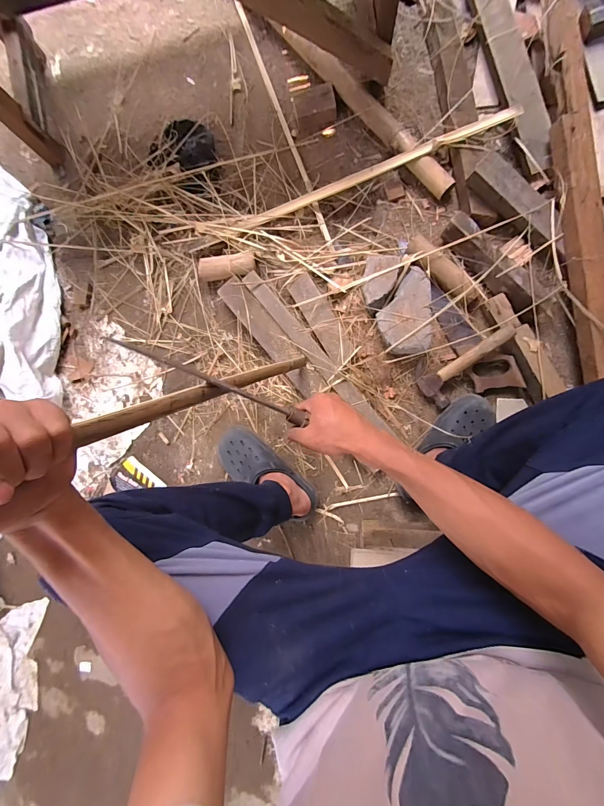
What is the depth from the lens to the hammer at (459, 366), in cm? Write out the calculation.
Opposite edges: (421, 391), (516, 332)
True size parallel to the image plane ≈ 24.3 cm
Apparent size = √((516 − 421)² + (391 − 332)²) = 112 px
Focal length ≈ 340 px
Distance = focal length × true size ÷ apparent size = 340 × 24.3 ÷ 112 = 73.8 cm
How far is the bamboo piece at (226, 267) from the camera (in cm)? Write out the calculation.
Opposite edges: (197, 271), (255, 262)
True size parallel to the image plane ≈ 14.2 cm
Apparent size = √((255 − 197)² + (271 − 262)²) = 59 px
Distance = focal length × true size ÷ apparent size = 340 × 14.2 ÷ 59 = 81.8 cm
